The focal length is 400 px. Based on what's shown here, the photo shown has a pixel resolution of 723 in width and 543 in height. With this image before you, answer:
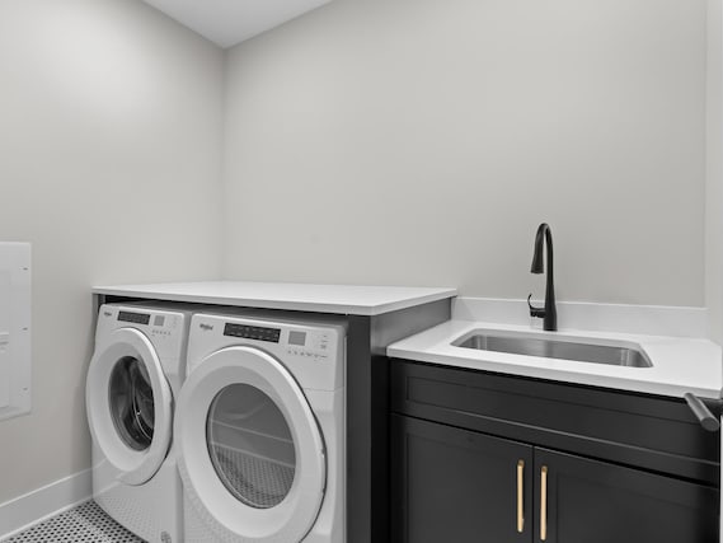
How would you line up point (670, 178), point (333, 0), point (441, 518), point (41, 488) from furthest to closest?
point (333, 0) > point (41, 488) > point (670, 178) > point (441, 518)

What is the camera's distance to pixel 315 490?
1.23 meters

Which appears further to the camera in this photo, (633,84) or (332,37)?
(332,37)

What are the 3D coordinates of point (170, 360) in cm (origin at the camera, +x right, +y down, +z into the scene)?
(-75, 35, 158)

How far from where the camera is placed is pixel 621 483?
3.23 feet

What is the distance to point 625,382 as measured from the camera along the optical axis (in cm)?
99

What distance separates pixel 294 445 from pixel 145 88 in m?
2.09

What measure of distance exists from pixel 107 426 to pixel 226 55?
239 centimetres

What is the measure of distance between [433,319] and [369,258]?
22.3 inches

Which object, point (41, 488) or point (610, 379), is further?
point (41, 488)

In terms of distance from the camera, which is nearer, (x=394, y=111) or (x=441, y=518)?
(x=441, y=518)

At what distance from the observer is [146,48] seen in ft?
7.48

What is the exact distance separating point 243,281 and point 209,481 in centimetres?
133

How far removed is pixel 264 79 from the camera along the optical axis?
8.46ft

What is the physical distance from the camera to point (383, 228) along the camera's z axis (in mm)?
2128

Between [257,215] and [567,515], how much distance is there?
2.19 metres

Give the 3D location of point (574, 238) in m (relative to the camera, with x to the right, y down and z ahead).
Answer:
(0.89, -0.14, 1.67)

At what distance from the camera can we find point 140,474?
5.44ft

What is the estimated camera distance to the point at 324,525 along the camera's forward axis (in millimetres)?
1232

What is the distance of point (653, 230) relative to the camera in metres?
1.54

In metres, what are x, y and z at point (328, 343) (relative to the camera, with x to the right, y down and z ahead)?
(-0.10, 0.23, 1.25)

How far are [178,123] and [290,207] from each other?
837 mm

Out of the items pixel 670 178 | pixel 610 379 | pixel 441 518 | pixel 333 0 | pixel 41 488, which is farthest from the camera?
pixel 333 0
